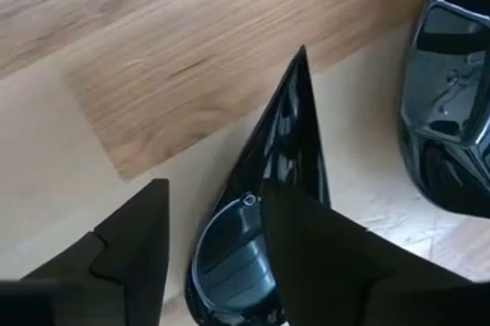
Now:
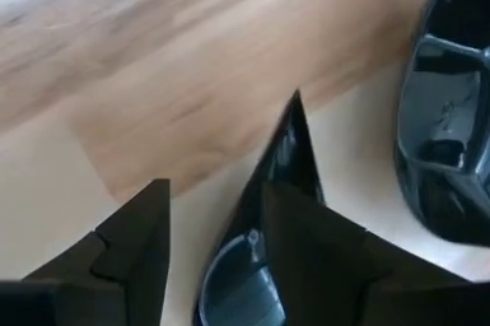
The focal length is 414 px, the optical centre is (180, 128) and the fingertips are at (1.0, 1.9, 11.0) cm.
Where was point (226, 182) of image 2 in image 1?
[224, 141]
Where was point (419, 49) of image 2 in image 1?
[428, 13]
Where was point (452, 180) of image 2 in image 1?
[452, 150]
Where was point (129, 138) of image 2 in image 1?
[126, 92]
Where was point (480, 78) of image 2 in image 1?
[487, 47]
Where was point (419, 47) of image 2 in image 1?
[428, 11]
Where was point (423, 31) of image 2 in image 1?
out of view
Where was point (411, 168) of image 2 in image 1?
[413, 138]
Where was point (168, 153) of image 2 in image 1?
[166, 110]
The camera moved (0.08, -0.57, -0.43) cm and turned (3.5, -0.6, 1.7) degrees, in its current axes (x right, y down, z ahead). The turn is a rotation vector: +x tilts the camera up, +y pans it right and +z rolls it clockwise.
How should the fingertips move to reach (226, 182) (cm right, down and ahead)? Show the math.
Match in image 1: (224, 141)
Lens distortion: small
Without the rotation = (224, 141) rotated by (-3.5, 0.6, -1.7) degrees = (229, 165)
Shift in y = 165 - 182 = -17 px
Pixels from centre = 165 - 128 = 37 px
Depth = (focal length * move down - pixels from centre * move ahead) / shift = (414 * (-0.57) - 37 * (-0.43)) / (-17) = (-235.98 - (-15.91)) / (-17) = -220.07 / (-17) = 12.9 cm
Right of the camera = (x - centre x) * depth / focal length = (226 - 180) * 12.9 / 414 = 1.4 cm
Down from the camera = (y - centre y) * depth / focal length = (182 - 128) * 12.9 / 414 = 1.7 cm
From the fingertips = (right, down, depth) - fingertips = (1.4, 1.7, 12.9) - (1.0, 1.9, 11.0) = (0.4, -0.2, 1.9) cm
Would closing now pinch that exact spot? no
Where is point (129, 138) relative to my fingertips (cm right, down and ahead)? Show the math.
Match in image 1: (126, 92)
Lens distortion: small
Without the rotation = (126, 92) rotated by (-3.5, 0.6, -1.7) degrees = (130, 119)
Shift in y = 119 - 138 = -19 px
Pixels from centre = 119 - 128 = -9 px
Depth = (focal length * move down - pixels from centre * move ahead) / shift = (414 * (-0.57) - (-9) * (-0.43)) / (-19) = (-235.98 - 3.87) / (-19) = -239.85 / (-19) = 12.6 cm
Right of the camera = (x - centre x) * depth / focal length = (129 - 180) * 12.6 / 414 = -1.6 cm
Down from the camera = (y - centre y) * depth / focal length = (138 - 128) * 12.6 / 414 = 0.3 cm
From the fingertips = (right, down, depth) - fingertips = (-1.6, 0.3, 12.6) - (1.0, 1.9, 11.0) = (-2.6, -1.6, 1.6) cm
Would closing now pinch that exact spot? no
